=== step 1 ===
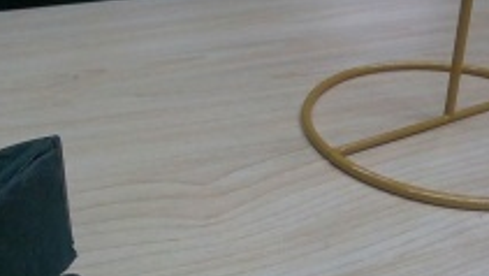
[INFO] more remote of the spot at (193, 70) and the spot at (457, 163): the spot at (193, 70)
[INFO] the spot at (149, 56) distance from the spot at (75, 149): 134 mm
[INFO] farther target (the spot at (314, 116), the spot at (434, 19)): the spot at (434, 19)
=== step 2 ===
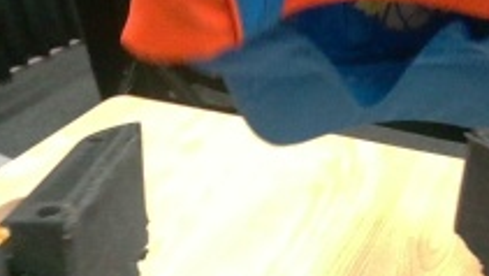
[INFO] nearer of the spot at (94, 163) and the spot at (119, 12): the spot at (94, 163)
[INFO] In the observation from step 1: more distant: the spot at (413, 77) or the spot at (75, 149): the spot at (413, 77)
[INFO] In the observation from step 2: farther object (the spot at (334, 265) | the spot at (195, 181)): the spot at (195, 181)
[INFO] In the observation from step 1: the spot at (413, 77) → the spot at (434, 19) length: 137 mm
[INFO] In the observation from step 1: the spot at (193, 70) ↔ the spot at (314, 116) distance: 106 mm
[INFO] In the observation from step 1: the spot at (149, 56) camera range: 382 mm
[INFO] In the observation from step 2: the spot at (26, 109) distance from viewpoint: 2085 mm
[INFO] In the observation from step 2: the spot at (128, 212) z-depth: 89 mm
